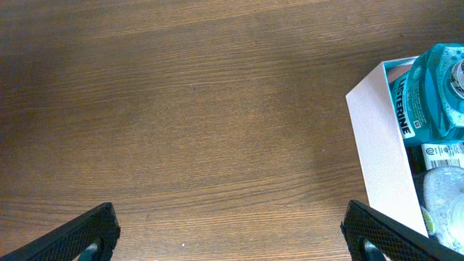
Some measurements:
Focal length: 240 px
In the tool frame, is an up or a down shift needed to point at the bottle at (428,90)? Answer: Move the gripper up.
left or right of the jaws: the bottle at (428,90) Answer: Right, no doubt.
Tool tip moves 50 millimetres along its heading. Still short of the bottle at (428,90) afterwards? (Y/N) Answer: Y
